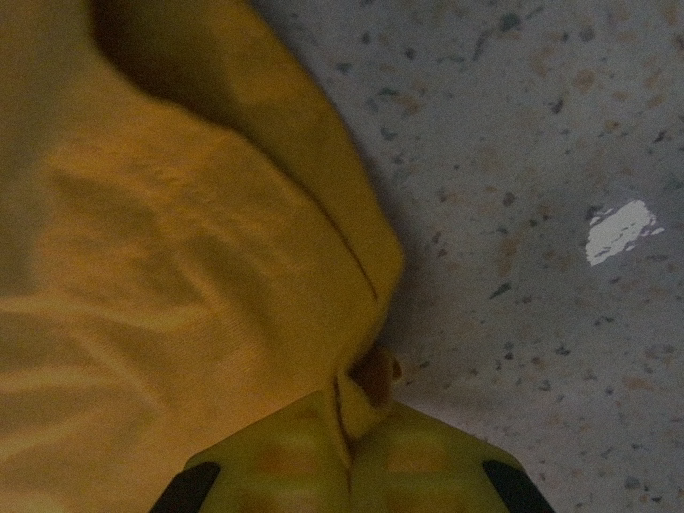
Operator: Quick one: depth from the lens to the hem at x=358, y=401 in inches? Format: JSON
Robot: {"estimate_in": 2.9}
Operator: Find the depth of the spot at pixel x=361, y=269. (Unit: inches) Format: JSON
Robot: {"estimate_in": 3.2}
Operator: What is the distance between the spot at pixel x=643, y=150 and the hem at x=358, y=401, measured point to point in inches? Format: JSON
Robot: {"estimate_in": 2.5}
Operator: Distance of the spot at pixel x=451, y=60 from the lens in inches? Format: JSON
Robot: {"estimate_in": 2.6}
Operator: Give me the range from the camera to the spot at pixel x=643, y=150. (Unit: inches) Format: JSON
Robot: {"estimate_in": 2.6}
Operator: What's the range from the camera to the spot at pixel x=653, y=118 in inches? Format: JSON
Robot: {"estimate_in": 2.5}
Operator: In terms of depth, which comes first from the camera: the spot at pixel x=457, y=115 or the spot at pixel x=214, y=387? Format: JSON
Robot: {"estimate": "spot at pixel x=457, y=115"}
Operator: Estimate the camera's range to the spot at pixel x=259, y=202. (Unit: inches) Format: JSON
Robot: {"estimate_in": 3.2}
